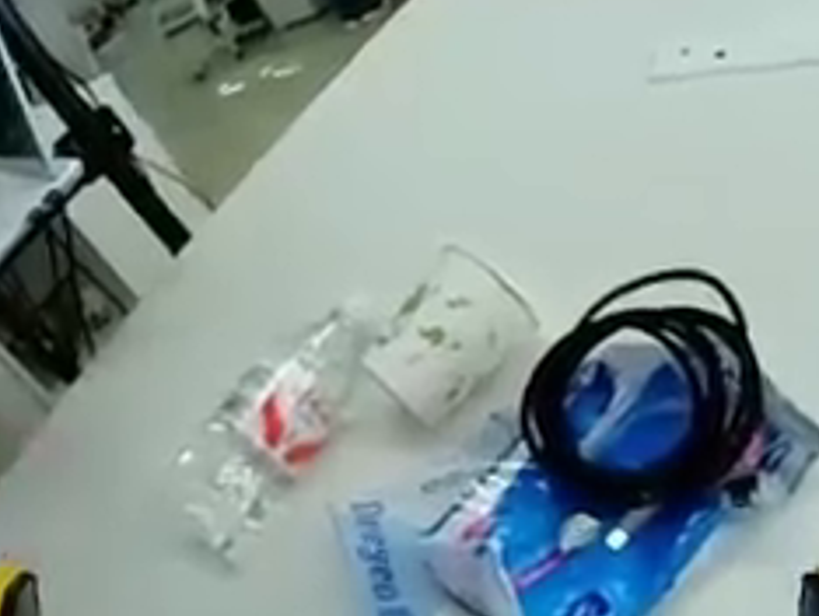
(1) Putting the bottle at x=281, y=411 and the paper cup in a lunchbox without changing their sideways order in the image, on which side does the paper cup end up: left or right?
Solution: right
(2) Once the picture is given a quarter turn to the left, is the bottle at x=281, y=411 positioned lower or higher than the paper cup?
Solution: lower
